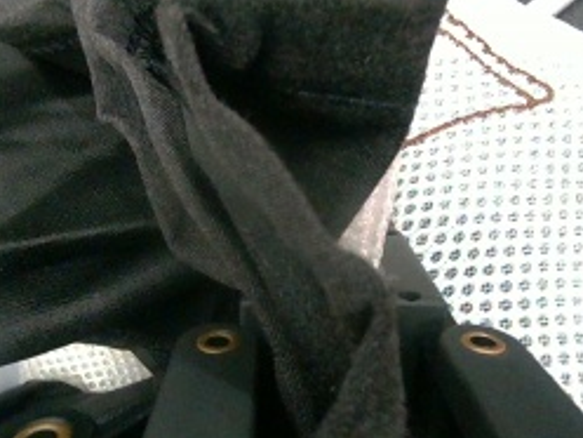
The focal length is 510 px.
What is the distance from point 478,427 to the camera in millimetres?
60

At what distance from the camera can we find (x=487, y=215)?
0.132 meters

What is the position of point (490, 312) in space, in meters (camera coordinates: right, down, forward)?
(0.046, 0.022, 0.120)

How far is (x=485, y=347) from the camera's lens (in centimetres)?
7.4

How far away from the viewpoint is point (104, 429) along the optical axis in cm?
6.1

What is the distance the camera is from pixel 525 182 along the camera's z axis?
137mm

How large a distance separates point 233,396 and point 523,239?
9.4cm

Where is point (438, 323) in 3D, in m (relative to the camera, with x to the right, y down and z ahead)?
(0.023, 0.016, 0.079)

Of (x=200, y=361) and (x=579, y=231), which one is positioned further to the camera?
(x=579, y=231)

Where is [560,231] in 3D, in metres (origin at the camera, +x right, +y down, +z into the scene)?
(0.068, 0.003, 0.132)

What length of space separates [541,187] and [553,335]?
4.0 cm

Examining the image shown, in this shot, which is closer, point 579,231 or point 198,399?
point 198,399

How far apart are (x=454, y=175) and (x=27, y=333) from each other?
0.123 meters

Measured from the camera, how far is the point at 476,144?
5.69 inches

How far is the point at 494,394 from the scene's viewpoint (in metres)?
0.063

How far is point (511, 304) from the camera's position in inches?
4.77

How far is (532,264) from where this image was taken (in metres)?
0.126

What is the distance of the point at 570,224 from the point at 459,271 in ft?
0.110

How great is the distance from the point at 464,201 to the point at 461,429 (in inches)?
3.22
